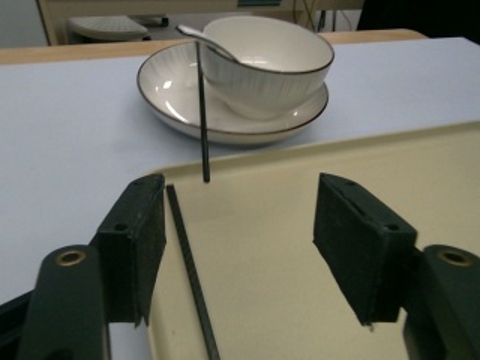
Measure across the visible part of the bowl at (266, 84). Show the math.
Actual size ≈ 10.0 cm
Edges: (201, 58), (323, 79)
Size in pixels = sqrt((323 - 201)^2 + (79 - 58)^2) = 124 px
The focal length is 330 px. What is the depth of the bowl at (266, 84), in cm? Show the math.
Distance from the camera = focal length * actual size / size in pixels = 330 * 10.0 / 124 = 26.6 cm
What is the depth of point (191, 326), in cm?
17.1
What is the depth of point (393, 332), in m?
0.18
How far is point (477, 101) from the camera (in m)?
0.38
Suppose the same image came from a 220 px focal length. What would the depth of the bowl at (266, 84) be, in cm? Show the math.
Distance from the camera = focal length * actual size / size in pixels = 220 * 10.0 / 124 = 17.7 cm
